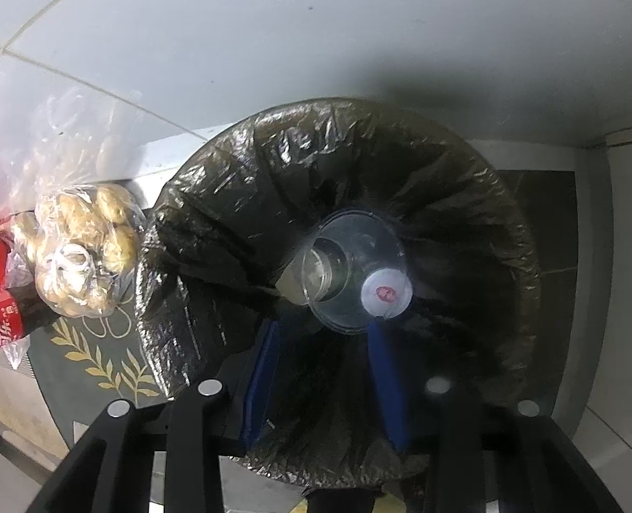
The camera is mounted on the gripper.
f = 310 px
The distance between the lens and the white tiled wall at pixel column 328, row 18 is 0.125 m.
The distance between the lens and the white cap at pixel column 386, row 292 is 0.331 m.
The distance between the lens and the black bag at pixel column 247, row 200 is 0.193 m.
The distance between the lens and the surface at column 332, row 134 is 0.161 m.
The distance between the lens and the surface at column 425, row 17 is 0.120 m.
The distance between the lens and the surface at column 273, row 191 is 0.194 m.
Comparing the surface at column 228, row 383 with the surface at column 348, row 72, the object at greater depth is the surface at column 348, row 72.
